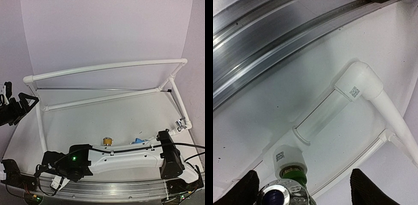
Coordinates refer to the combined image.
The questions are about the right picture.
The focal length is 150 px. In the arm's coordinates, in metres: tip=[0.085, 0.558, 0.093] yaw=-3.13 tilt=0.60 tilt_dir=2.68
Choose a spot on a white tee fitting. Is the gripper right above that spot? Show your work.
White tee fitting: pixel (287, 158)
Spot straight below the gripper: (263, 104)
Offset right in the picture ≈ 0.001 m
Offset up in the picture ≈ -0.048 m
Picture right, in the arm's axes = (cos(yaw), sin(yaw)) = (cos(-3.13), sin(-3.13)) = (-1.000, -0.012)
Picture up, in the arm's axes = (-sin(yaw), cos(yaw)) = (0.012, -1.000)
Move = offset right · picture right + offset up · picture up = 0.001 · (-1.000, -0.012) + (-0.048) · (0.012, -1.000) = (-0.002, 0.048) m
New position = tip + move = (0.085, 0.558) + (-0.002, 0.048) = (0.083, 0.606) m
Distance to move = √((-0.002)² + 0.048²) = 0.048 m
Lined up (within 0.02 m)? 0.048 ≥ 0.02, so no
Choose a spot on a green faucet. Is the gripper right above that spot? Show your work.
Green faucet: pixel (296, 173)
Spot straight below the gripper: (263, 104)
Offset right in the picture ≈ 0.000 m
Offset up in the picture ≈ -0.049 m
Picture right, in the arm's axes = (cos(yaw), sin(yaw)) = (cos(-3.13), sin(-3.13)) = (-1.000, -0.012)
Picture up, in the arm's axes = (-sin(yaw), cos(yaw)) = (0.012, -1.000)
Move = offset right · picture right + offset up · picture up = 0.000 · (-1.000, -0.012) + (-0.049) · (0.012, -1.000) = (-0.001, 0.049) m
New position = tip + move = (0.085, 0.558) + (-0.001, 0.049) = (0.084, 0.607) m
Distance to move = √((-0.001)² + 0.049²) = 0.049 m
Lined up (within 0.02 m)? 0.049 ≥ 0.02, so no
